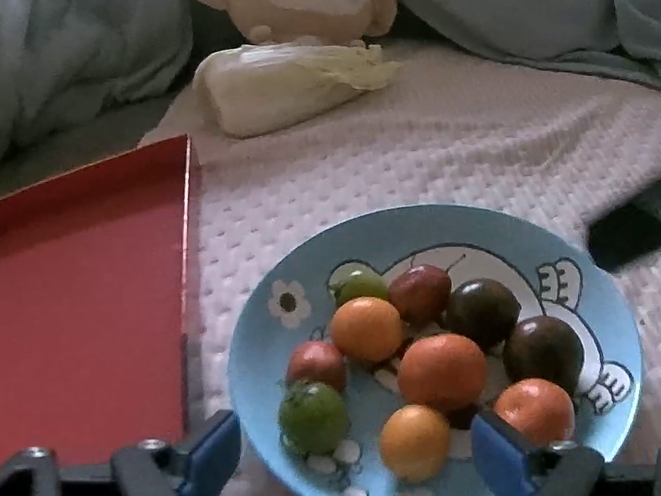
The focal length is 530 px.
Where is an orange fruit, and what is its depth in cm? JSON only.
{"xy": [365, 328], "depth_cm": 25.9}
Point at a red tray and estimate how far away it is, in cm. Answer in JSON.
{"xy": [47, 328], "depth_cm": 30.7}
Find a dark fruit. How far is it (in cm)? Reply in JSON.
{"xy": [543, 347], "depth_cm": 23.2}
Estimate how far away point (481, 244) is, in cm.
31.1
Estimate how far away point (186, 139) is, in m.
0.40
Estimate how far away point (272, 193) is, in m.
0.39
